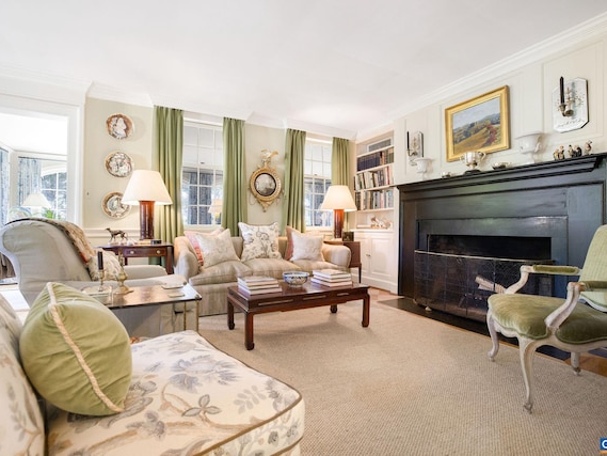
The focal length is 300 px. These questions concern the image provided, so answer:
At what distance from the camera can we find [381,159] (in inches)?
189

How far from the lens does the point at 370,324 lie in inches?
112

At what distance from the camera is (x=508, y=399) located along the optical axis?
1.63 meters

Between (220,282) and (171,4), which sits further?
(220,282)

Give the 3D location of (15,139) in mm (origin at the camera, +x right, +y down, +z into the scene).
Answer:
(-5153, -1582, 5274)

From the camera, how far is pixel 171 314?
208 cm

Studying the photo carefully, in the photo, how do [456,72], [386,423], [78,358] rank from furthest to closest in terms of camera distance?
[456,72] → [386,423] → [78,358]

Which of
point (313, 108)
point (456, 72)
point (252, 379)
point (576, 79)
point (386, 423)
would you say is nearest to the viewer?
point (252, 379)

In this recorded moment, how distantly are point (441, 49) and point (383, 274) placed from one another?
290 cm

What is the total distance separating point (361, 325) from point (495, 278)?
123 centimetres

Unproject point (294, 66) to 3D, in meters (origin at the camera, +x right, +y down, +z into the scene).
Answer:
(-0.09, -1.65, 3.11)

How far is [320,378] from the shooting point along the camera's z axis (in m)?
1.82

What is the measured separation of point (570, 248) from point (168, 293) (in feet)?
10.1

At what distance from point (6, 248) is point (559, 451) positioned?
269 centimetres

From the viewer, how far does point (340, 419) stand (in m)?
1.45

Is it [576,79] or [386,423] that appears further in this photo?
[576,79]

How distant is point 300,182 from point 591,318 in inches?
148

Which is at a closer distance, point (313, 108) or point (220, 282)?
point (220, 282)

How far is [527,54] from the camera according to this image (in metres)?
2.90

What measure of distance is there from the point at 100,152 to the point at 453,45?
3.97 meters

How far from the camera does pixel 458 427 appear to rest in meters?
1.39

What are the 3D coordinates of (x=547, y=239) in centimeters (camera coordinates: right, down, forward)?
(220, 11, 279)

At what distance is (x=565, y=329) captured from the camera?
157 centimetres
